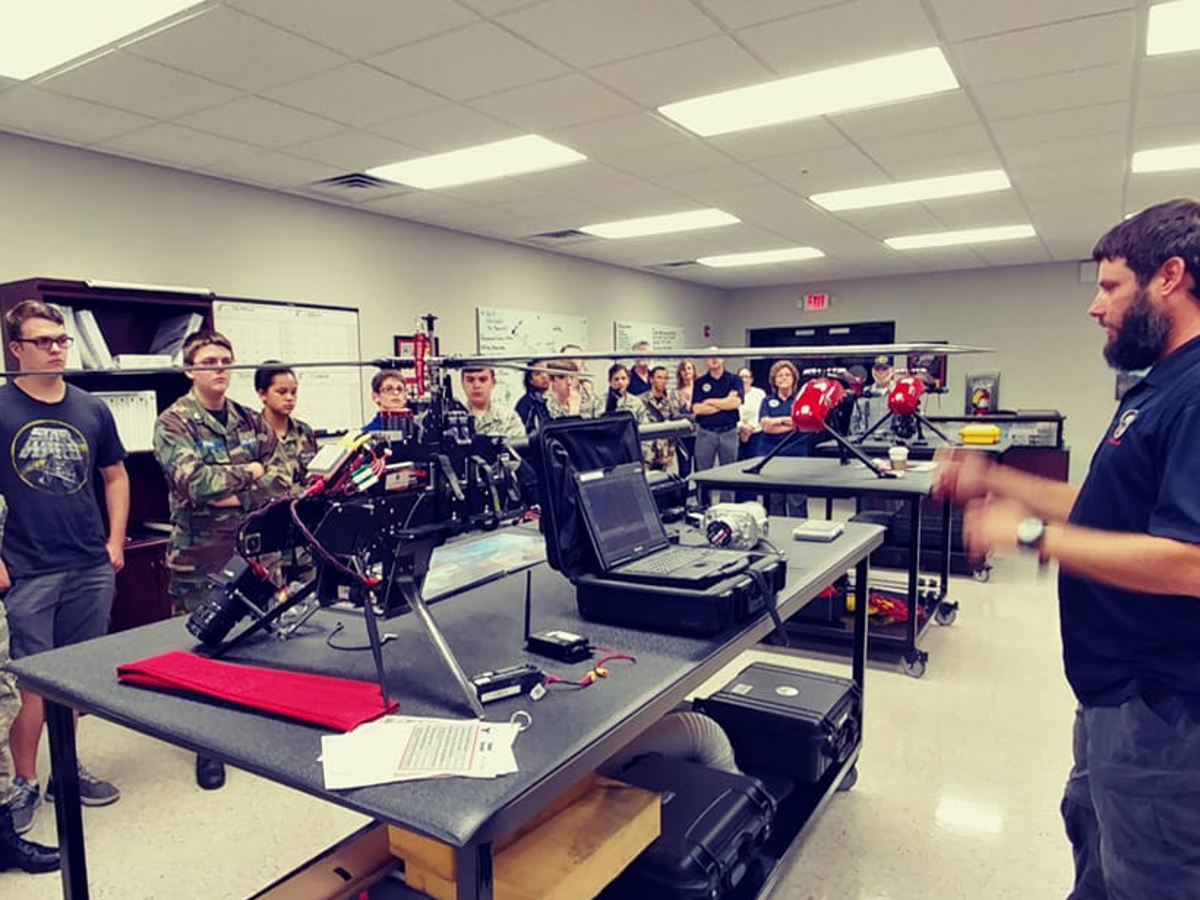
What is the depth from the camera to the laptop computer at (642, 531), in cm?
190.0
